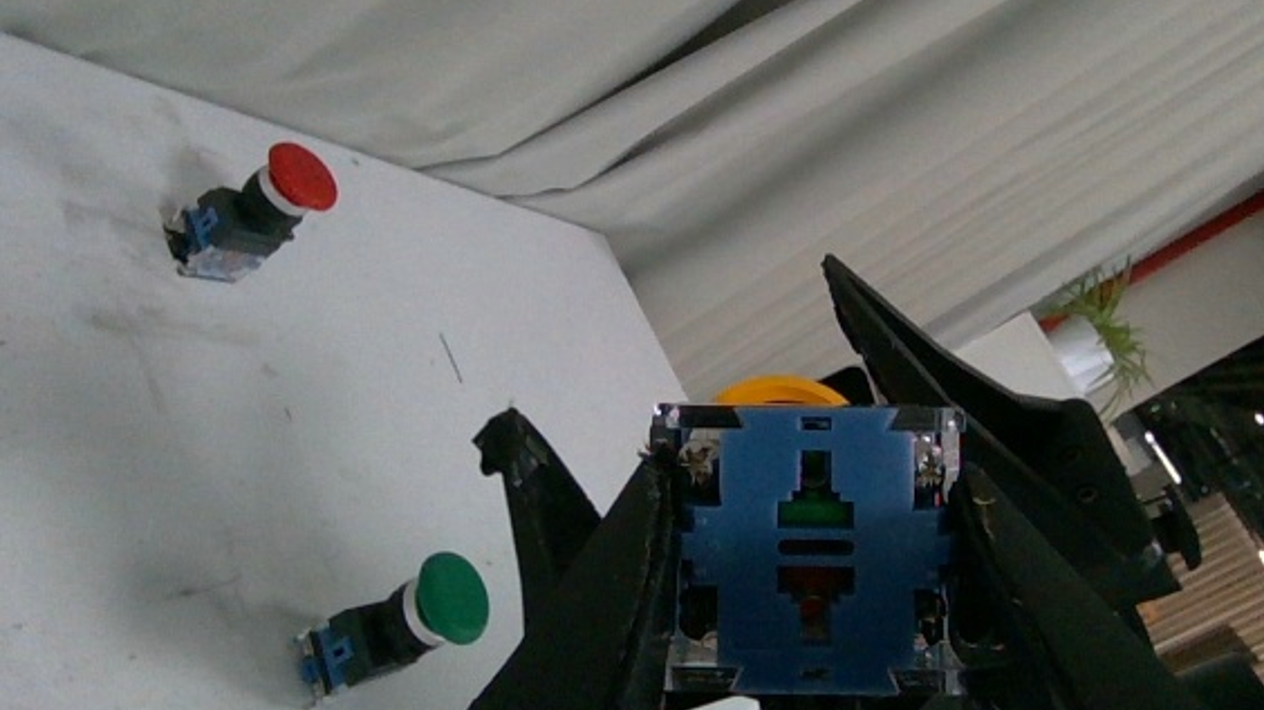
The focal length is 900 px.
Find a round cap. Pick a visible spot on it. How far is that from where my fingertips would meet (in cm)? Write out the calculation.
Where the fingertips would meet: pixel (796, 461), depth ≈ 10.2 cm
Round cap: pixel (451, 585), depth ≈ 36.1 cm
Ahead = object depth - fingertip depth = 36.1 - 10.2 = 25.9 cm
Right of the fingertips ≈ -11.7 cm
Down from the fingertips ≈ 10.5 cm
Straight-line distance = √(ahead² + right² + down²) = √(25.9² + (-11.7)² + 10.5²) = 30.3 cm
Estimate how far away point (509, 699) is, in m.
0.06
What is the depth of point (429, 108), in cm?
59.7
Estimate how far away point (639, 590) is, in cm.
7.6
